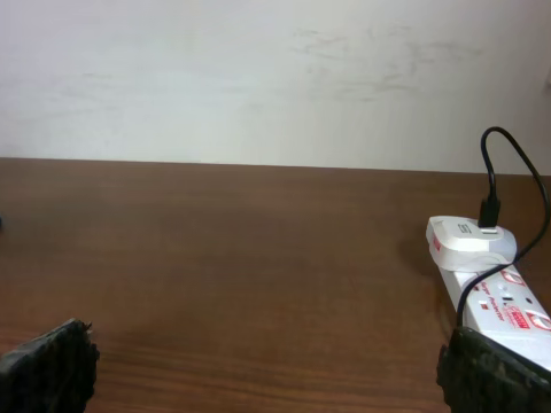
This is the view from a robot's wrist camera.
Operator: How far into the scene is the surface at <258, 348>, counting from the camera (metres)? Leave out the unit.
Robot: 0.302
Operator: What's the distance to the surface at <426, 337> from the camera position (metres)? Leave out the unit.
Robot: 0.312
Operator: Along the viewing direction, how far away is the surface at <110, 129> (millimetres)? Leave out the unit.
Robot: 626
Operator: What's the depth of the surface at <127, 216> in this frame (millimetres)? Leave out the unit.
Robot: 485
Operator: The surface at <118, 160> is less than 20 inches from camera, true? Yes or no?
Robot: no
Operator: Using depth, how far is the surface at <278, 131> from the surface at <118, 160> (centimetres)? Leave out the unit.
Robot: 28.9
